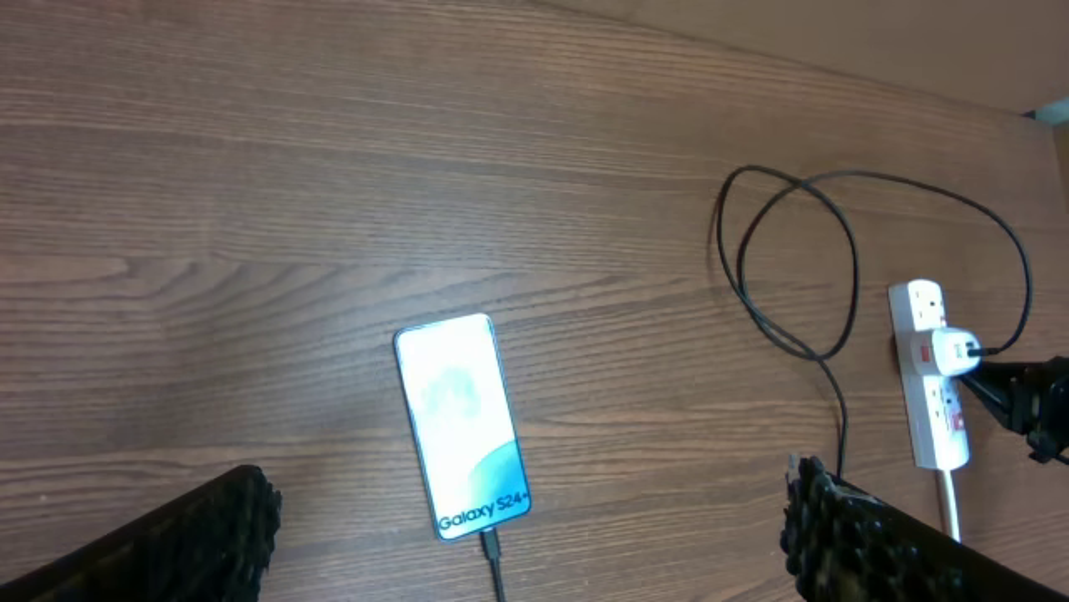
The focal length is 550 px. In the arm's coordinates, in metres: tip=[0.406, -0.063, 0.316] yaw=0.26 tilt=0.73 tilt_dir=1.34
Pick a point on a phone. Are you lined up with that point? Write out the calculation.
Phone: at (446, 350)
Spot straight below the gripper: (358, 420)
Error right in the picture: about 0.060 m
Error up in the picture: about 0.052 m
Picture right, in the arm's axes = (cos(yaw), sin(yaw)) = (cos(0.26), sin(0.26)) = (0.966, 0.257)
Picture up, in the arm's axes = (-sin(yaw), cos(yaw)) = (-0.257, 0.966)
Move = error right * picture right + error up * picture up = 0.060 * (0.966, 0.257) + 0.052 * (-0.257, 0.966) = (0.045, 0.066) m
Goal = tip + move = (0.406, -0.063) + (0.045, 0.066) = (0.451, 0.003) m
Length of the move = sqrt(0.045^2 + 0.066^2) = 0.080 m
Lined up (within 0.02 m)? 0.080 >= 0.02, so no
